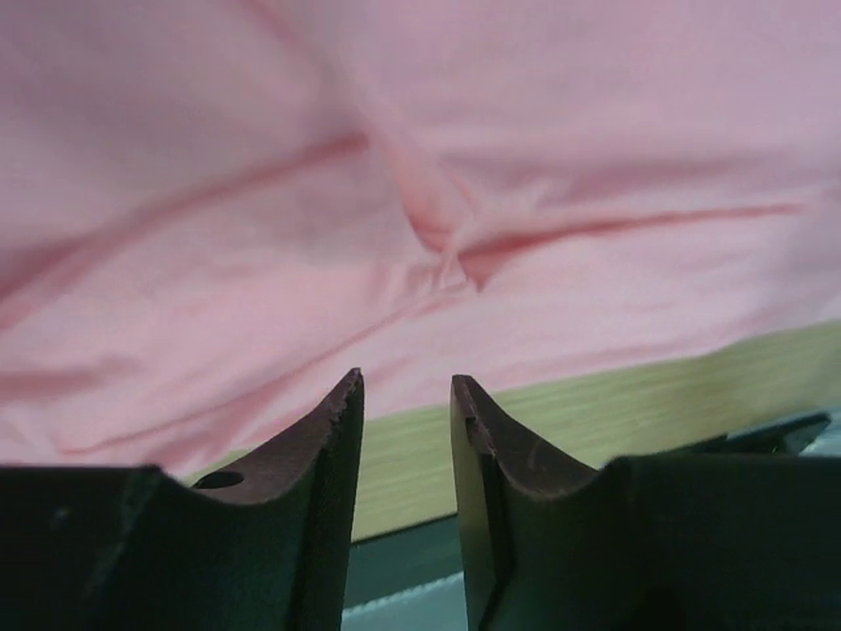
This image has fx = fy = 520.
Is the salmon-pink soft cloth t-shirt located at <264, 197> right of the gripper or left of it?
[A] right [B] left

B

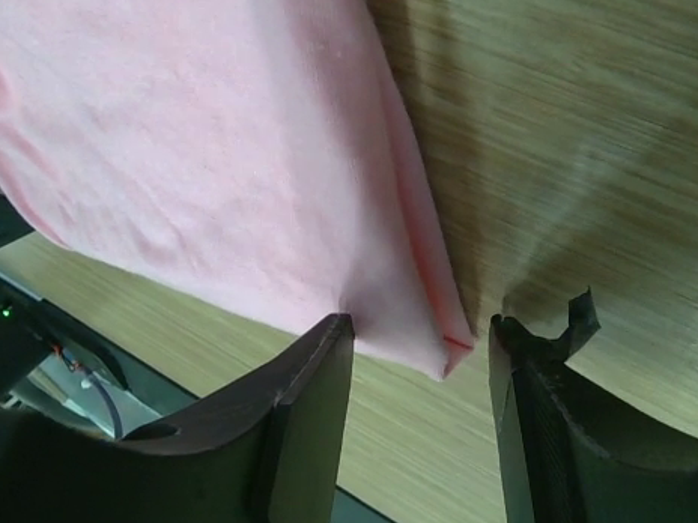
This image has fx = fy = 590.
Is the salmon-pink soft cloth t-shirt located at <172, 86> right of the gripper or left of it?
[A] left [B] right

A

